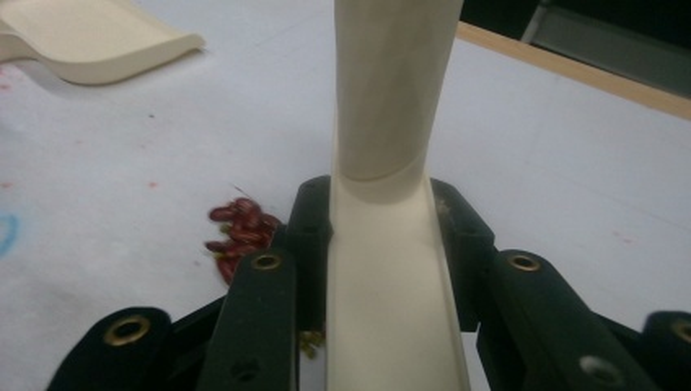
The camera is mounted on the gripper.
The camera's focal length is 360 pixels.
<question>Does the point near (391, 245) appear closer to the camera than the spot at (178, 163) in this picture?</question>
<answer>Yes.</answer>
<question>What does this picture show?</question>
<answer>A black robot gripper holds a cream-coloured object above a pale work surface, with a small pile of bean-like pieces and another cream item nearby.</answer>
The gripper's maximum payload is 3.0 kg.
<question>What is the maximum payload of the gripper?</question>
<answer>3.0 kg</answer>
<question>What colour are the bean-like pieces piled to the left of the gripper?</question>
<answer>Dark red</answer>
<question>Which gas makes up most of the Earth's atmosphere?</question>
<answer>Nitrogen makes up most of the Earth's atmosphere.</answer>
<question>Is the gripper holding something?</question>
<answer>Yes, there is an object between its jaws.</answer>
